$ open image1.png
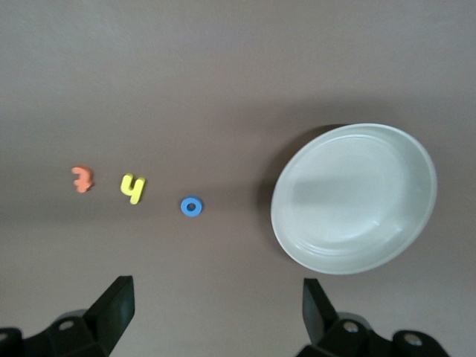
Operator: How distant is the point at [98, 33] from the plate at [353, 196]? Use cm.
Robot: Around 33.8 cm
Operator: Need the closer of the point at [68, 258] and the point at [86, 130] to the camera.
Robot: The point at [86, 130]
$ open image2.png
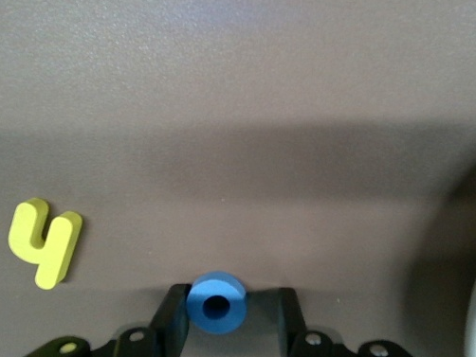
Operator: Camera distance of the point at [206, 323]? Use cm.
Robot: Around 14.8 cm
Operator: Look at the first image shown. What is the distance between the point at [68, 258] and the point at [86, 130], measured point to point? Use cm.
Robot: Around 17.6 cm
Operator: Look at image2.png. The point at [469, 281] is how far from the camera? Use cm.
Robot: Around 14.5 cm
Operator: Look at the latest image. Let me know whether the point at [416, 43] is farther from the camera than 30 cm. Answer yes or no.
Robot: No
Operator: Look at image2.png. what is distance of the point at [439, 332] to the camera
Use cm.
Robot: Around 15.1 cm
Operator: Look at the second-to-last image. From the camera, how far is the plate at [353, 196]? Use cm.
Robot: Around 36.0 cm
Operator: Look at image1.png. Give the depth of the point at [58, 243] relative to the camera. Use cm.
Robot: Around 36.3 cm
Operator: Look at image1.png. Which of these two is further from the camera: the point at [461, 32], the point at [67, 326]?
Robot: The point at [461, 32]
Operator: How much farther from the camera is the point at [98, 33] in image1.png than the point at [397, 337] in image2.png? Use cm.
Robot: 13.0 cm
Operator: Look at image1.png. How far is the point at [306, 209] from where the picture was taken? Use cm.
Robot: Around 36.2 cm
